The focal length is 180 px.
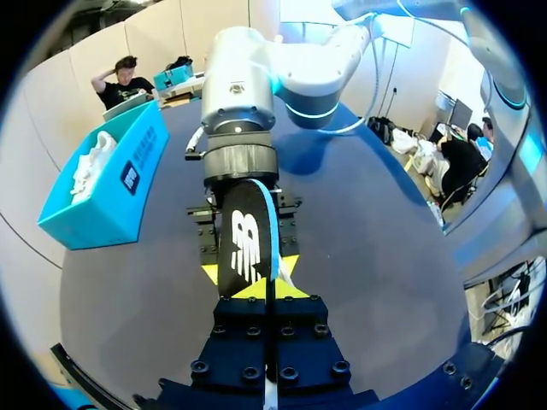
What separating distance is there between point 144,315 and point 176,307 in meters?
0.07

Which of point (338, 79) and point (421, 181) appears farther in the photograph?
point (421, 181)

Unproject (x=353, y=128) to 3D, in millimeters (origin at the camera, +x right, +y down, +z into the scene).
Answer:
(229, -227, 435)

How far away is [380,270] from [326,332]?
245mm

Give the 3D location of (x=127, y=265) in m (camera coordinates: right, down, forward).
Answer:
(-0.267, 0.104, 0.245)

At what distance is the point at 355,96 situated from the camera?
1.70 meters

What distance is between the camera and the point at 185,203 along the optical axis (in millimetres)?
324

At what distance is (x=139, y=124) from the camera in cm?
29.8

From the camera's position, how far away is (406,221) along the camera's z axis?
295mm

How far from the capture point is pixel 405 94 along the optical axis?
1.49m

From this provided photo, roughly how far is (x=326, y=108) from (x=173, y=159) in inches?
14.91

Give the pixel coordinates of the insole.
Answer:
(247, 243)

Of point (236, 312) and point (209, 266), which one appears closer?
point (236, 312)

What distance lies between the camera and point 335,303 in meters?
0.22

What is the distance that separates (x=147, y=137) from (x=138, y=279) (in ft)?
1.06

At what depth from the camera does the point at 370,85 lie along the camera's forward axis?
1.53 meters

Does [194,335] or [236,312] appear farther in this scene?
[194,335]

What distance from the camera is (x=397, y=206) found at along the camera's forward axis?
317mm
